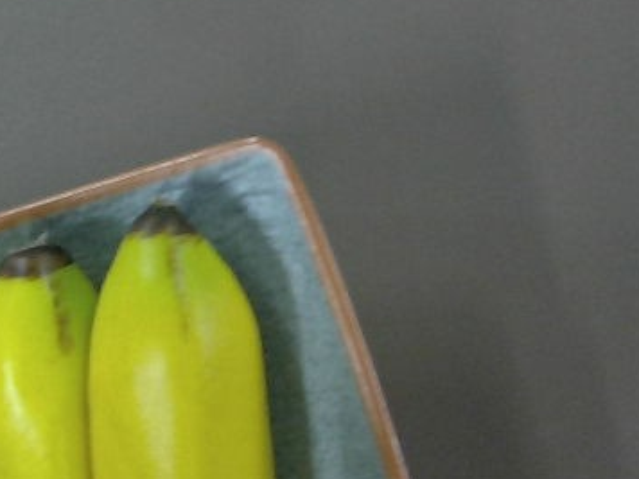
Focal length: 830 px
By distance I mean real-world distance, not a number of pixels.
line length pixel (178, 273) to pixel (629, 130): 0.142 metres
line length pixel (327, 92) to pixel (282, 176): 0.077 metres
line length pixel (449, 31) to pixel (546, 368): 0.103 metres
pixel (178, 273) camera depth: 0.180 metres
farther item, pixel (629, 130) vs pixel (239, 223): Pixel (629, 130)
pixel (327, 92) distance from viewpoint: 0.259 metres
